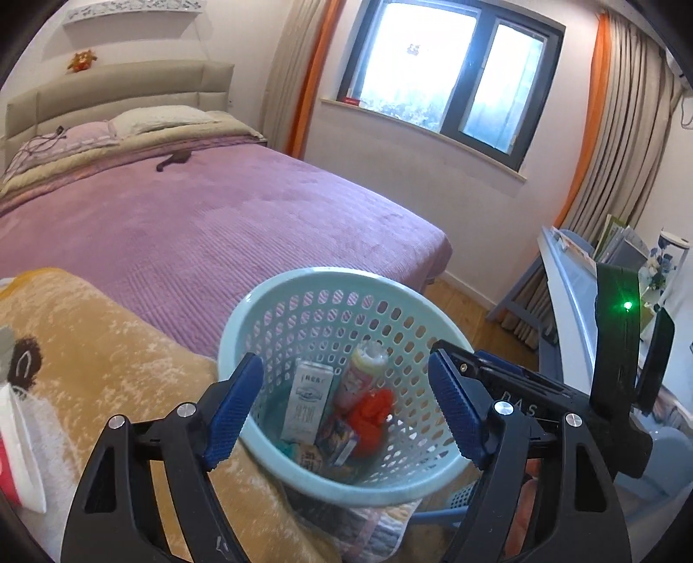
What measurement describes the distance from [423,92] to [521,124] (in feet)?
2.317

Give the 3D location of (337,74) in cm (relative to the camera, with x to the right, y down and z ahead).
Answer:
(-7.4, -167.1, 159.9)

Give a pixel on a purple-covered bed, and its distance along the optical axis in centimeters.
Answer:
(242, 207), 74.9 centimeters

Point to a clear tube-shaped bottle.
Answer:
[361, 367]

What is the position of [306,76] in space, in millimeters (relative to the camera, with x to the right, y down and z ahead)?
(-317, -1682, 1614)

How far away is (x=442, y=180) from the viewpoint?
1535 millimetres

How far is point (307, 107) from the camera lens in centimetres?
177.9

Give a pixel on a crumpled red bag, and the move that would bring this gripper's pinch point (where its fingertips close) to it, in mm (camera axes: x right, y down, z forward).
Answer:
(375, 410), offset (43, 145, 229)

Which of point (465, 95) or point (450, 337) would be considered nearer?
point (450, 337)

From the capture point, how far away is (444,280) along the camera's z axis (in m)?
1.796

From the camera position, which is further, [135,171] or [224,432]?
[135,171]

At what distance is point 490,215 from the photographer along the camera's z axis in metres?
1.435

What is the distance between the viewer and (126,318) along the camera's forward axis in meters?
0.158

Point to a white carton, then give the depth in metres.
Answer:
(306, 400), 0.355 metres

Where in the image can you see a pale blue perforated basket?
(277, 299)

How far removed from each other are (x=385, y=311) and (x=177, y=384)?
10.61 inches

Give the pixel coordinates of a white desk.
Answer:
(575, 294)

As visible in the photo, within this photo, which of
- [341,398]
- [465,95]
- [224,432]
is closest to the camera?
[224,432]

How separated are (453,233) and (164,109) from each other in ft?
6.551

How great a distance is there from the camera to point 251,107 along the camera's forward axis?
1918 millimetres

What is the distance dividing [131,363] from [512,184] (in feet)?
5.719

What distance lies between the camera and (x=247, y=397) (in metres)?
0.094

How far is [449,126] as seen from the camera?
1.424m
